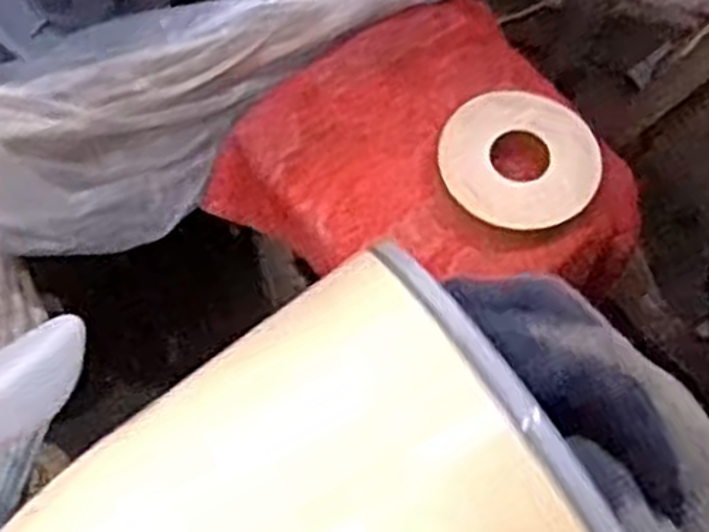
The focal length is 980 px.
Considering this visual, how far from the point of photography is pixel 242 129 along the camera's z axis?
0.66 meters

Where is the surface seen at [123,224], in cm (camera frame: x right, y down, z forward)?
(-15.5, -2.8, 65.5)

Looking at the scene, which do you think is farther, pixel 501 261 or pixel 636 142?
pixel 636 142

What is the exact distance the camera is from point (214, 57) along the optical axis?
0.63 metres

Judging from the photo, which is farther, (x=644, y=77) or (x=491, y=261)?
(x=644, y=77)

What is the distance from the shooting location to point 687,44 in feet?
3.79

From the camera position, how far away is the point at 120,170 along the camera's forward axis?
25.39 inches

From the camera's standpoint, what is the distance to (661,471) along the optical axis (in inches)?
11.18

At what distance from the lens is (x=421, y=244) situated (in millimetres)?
623

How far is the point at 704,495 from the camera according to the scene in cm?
29.3

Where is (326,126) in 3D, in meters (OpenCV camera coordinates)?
(-0.019, -0.094, 0.656)

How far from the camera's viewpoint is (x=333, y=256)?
2.057 ft

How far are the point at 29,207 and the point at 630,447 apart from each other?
444mm

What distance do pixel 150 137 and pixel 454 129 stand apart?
0.667 feet

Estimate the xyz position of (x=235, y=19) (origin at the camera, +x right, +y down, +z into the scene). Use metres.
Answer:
(-0.078, -0.162, 0.635)

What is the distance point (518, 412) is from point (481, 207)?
362mm

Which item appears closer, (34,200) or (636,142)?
(34,200)

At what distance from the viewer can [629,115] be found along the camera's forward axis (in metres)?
1.11

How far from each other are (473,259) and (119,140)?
0.24 m

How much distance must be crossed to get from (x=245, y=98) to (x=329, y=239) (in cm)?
12.4

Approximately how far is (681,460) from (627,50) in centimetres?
95.9
